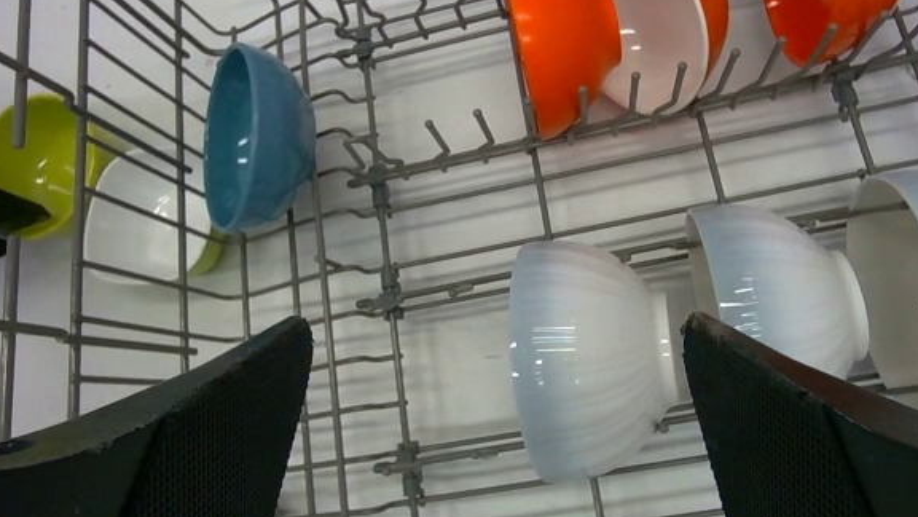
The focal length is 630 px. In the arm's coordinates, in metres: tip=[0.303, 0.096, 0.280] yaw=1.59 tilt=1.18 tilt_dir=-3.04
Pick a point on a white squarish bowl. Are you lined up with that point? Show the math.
White squarish bowl: pixel (588, 327)
Where the gripper would land if it went straight down: (559, 368)
Error right in the picture ≈ 0.012 m
Error up in the picture ≈ 0.017 m
Picture right, in the arm's axes = (cos(yaw), sin(yaw)) = (cos(1.59), sin(1.59)) = (-0.019, 1.000)
Picture up, in the arm's axes = (-sin(yaw), cos(yaw)) = (-1.000, -0.019)
Move = error right × picture right + error up × picture up = 0.012 × (-0.019, 1.000) + 0.017 × (-1.000, -0.019) = (-0.017, 0.012) m
New position = tip + move = (0.303, 0.096) + (-0.017, 0.012) = (0.286, 0.108) m
Length of the move = √((-0.017)² + 0.012²) = 0.021 m
Lined up (within 0.02 m)? 0.021 ≥ 0.02, so no
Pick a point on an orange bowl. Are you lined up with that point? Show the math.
Orange bowl: pixel (563, 13)
Where the gripper would land if it went straight down: (559, 368)
Error right in the picture ≈ 0.005 m
Error up in the picture ≈ 0.184 m
Picture right, in the arm's axes = (cos(yaw), sin(yaw)) = (cos(1.59), sin(1.59)) = (-0.019, 1.000)
Picture up, in the arm's axes = (-sin(yaw), cos(yaw)) = (-1.000, -0.019)
Move = error right × picture right + error up × picture up = 0.005 × (-0.019, 1.000) + 0.184 × (-1.000, -0.019) = (-0.184, 0.002) m
New position = tip + move = (0.303, 0.096) + (-0.184, 0.002) = (0.119, 0.098) m
Length of the move = √((-0.184)² + 0.002²) = 0.184 m
Lined up (within 0.02 m)? 0.184 ≥ 0.02, so no
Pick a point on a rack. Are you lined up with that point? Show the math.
Rack: pixel (380, 489)
Where the gripper would land if it went straight down: (559, 368)
Error right in the picture ≈ -0.133 m
Error up in the picture ≈ -0.059 m
Picture right, in the arm's axes = (cos(yaw), sin(yaw)) = (cos(1.59), sin(1.59)) = (-0.019, 1.000)
Picture up, in the arm's axes = (-sin(yaw), cos(yaw)) = (-1.000, -0.019)
Move = error right × picture right + error up × picture up = -0.133 × (-0.019, 1.000) + (-0.059) × (-1.000, -0.019) = (0.062, -0.132) m
New position = tip + move = (0.303, 0.096) + (0.062, -0.132) = (0.365, -0.036) m
Length of the move = √(0.062² + (-0.132)²) = 0.146 m
Lined up (within 0.02 m)? 0.146 ≥ 0.02, so no
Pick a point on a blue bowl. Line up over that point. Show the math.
Blue bowl: pixel (258, 133)
Where the gripper would land if it went straight down: (559, 368)
Error right in the picture ≈ -0.162 m
Error up in the picture ≈ 0.130 m
Picture right, in the arm's axes = (cos(yaw), sin(yaw)) = (cos(1.59), sin(1.59)) = (-0.019, 1.000)
Picture up, in the arm's axes = (-sin(yaw), cos(yaw)) = (-1.000, -0.019)
Move = error right × picture right + error up × picture up = -0.162 × (-0.019, 1.000) + 0.130 × (-1.000, -0.019) = (-0.127, -0.164) m
New position = tip + move = (0.303, 0.096) + (-0.127, -0.164) = (0.176, -0.068) m
Length of the move = √((-0.127)² + (-0.164)²) = 0.207 m
Lined up before moving (within 0.02 m)? 0.207 ≥ 0.02, so no
